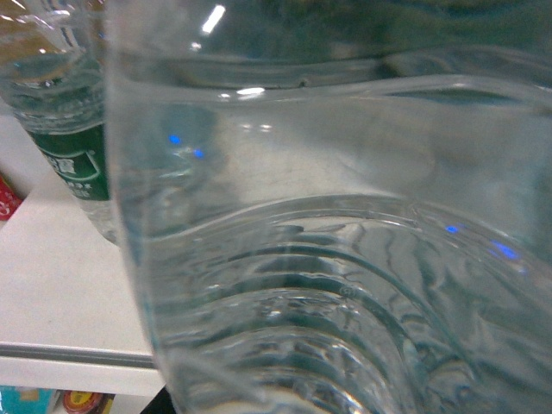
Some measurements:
Query: Say whether the spot at pixel (15,313) is located less than 56 cm from the camera that shot this. Answer yes or no.
Result: Yes.
Query: how much farther is the spot at pixel (59,209) compared to the spot at pixel (84,279)
I need it in cm. Roughly is fine.
Result: Something like 5 cm.
Query: Range to the spot at pixel (36,40), in cm? Roughly is fine.
Result: The camera is 16 cm from the spot at pixel (36,40).
Query: How far does the camera sit from the spot at pixel (65,111), in cm? Roughly is fine.
Result: I'd estimate 18 cm.
Query: Depth reading at the spot at pixel (43,44), in cm? Roughly is fine.
Result: 16 cm from the camera.
Query: What distance is there between the spot at pixel (59,209) and the spot at pixel (77,80), in cm? Roughly is fine.
Result: Looks like 19 cm.
Query: What distance is the spot at pixel (77,80) from the camera at, in cm? Roughly is fine.
Result: I'd say 17 cm.
Query: In three-dimensional space, how far apart are the spot at pixel (43,44) and the spot at pixel (65,111), in cm? Roughly is fine.
Result: My estimate is 3 cm.
